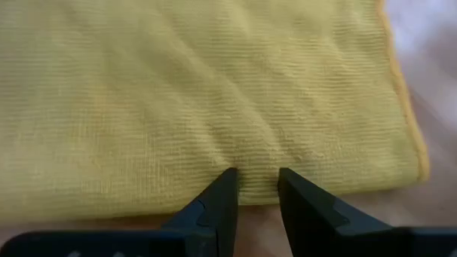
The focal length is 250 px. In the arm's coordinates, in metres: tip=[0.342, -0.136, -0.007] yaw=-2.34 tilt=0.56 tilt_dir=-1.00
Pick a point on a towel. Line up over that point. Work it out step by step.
Towel: pixel (202, 97)
Going straight down, the gripper lands at: (257, 178)
Offset right in the picture ≈ -0.025 m
Offset up in the picture ≈ 0.037 m
Picture right, in the arm's axes = (cos(yaw), sin(yaw)) = (cos(-2.34), sin(-2.34)) = (-0.696, -0.718)
Picture up, in the arm's axes = (-sin(yaw), cos(yaw)) = (0.718, -0.696)
Move = offset right × picture right + offset up × picture up = -0.025 × (-0.696, -0.718) + 0.037 × (0.718, -0.696) = (0.044, -0.008) m
New position = tip + move = (0.342, -0.136) + (0.044, -0.008) = (0.386, -0.144) m
Length of the move = √(0.044² + (-0.008)²) = 0.045 m
Already lined up (within 0.02 m)? 0.045 ≥ 0.02, so no
